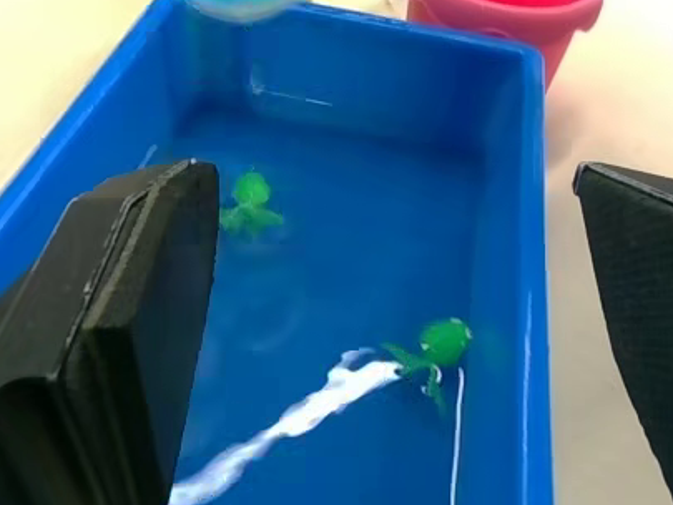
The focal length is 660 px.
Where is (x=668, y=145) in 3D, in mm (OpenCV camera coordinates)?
(207, -66, 394)

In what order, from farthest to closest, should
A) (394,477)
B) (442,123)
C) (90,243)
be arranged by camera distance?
(442,123)
(394,477)
(90,243)

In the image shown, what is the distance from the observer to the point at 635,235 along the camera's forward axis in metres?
0.08

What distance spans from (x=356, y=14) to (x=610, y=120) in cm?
19.5

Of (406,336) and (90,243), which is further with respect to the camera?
(406,336)

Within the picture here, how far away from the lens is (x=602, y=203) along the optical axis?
0.303 feet

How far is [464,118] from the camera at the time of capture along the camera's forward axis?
0.33m

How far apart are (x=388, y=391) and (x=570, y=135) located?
22.1 cm

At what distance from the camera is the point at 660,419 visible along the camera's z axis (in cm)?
7.7

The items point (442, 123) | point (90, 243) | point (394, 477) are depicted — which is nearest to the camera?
point (90, 243)

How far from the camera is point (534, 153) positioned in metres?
0.26

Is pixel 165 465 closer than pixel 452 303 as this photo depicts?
Yes

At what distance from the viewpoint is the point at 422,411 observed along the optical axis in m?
0.24

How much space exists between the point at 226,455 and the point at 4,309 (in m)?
0.18

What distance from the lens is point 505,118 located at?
0.30 meters

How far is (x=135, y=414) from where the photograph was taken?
0.07 metres

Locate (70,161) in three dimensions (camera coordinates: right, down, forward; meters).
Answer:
(-0.098, -0.033, 0.241)

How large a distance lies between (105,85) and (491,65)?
172 millimetres

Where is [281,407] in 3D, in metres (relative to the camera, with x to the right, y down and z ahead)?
(-0.020, 0.056, 0.243)

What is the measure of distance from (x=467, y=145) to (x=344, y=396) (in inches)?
6.10

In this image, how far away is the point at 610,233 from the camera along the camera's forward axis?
0.09m
